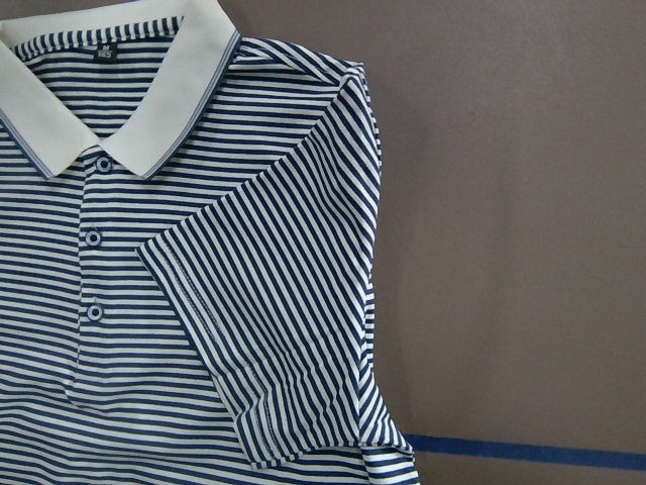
Camera-to-point column 514, row 295 range? Use centimetres.
28 cm
Camera-to-point column 420, row 223 range? Use centimetres.
29 cm
Camera-to-point column 201, row 316 range? Use centimetres.
30 cm
Camera-to-point column 626, row 27 range? Use centimetres.
28 cm
Camera-to-point column 508, row 90 range? Use centimetres.
28 cm
